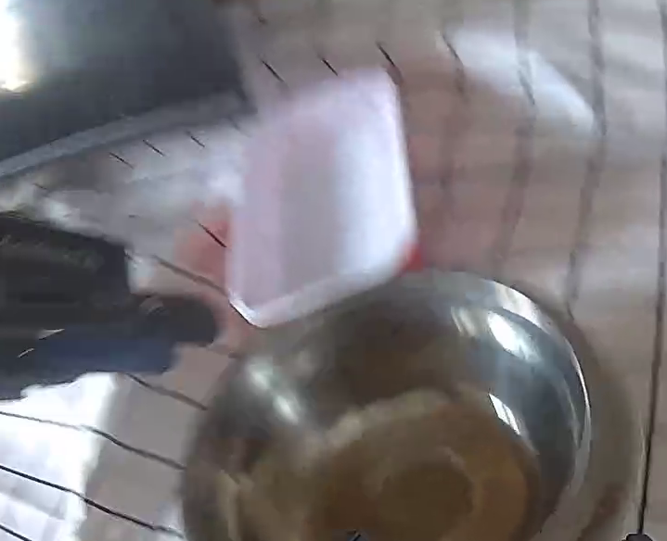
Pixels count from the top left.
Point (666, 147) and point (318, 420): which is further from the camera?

Point (666, 147).

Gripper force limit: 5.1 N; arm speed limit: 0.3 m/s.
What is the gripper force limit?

5.1 N

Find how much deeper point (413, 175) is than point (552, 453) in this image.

20 centimetres.

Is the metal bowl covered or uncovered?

Uncovered

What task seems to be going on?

A white container is being held over a metal bowl, perhaps to pour something into it.

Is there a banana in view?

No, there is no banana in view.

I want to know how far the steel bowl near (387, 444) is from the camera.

31 centimetres.

